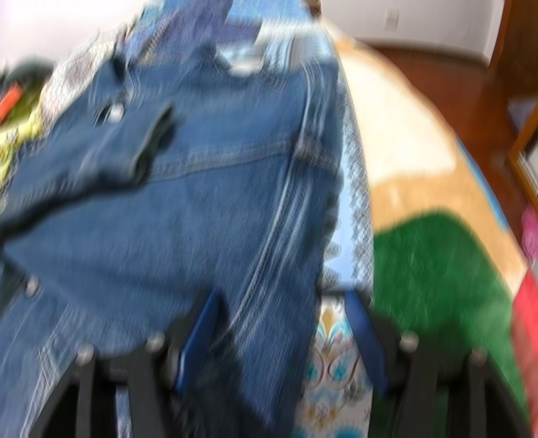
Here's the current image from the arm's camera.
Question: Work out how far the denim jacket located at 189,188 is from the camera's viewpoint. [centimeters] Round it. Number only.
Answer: 14

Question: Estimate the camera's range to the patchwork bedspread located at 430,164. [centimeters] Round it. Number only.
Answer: 15

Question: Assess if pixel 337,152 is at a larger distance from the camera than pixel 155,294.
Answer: yes

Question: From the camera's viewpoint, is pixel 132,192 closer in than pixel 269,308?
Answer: no

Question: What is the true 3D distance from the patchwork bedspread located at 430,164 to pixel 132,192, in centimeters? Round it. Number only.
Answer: 20

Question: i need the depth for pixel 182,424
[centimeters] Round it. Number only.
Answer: 8

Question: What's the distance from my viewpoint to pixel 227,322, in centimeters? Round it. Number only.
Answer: 10

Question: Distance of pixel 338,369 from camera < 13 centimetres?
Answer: yes

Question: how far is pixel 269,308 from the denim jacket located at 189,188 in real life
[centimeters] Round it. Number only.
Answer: 8

